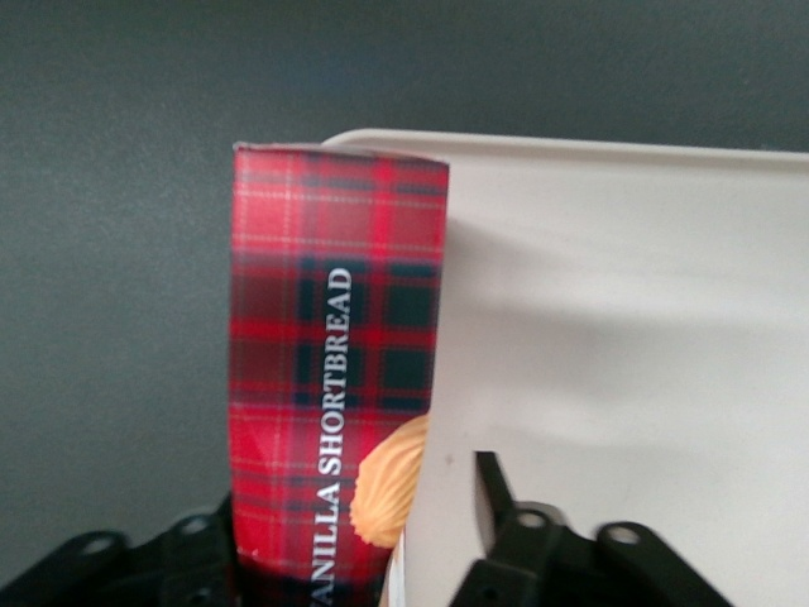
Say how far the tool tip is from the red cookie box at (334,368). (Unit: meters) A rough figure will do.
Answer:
The fingertips are 0.08 m from the red cookie box at (334,368).
